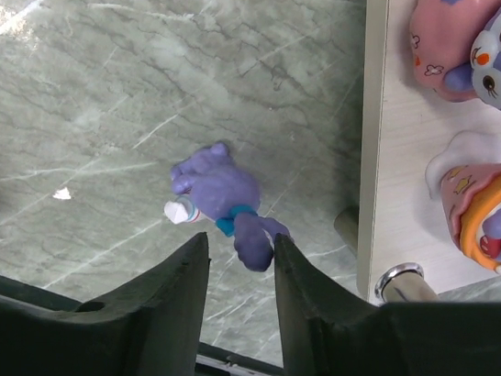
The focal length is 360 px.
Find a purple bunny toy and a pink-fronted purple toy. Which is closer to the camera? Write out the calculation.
Purple bunny toy: at (225, 193), depth: about 16.8 cm
Pink-fronted purple toy: at (453, 10), depth: about 10.9 cm
Compare the depths: 10.9 < 16.8
Closer: pink-fronted purple toy
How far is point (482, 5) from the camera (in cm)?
10.5
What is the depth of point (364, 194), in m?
0.183
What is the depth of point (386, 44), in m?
0.135
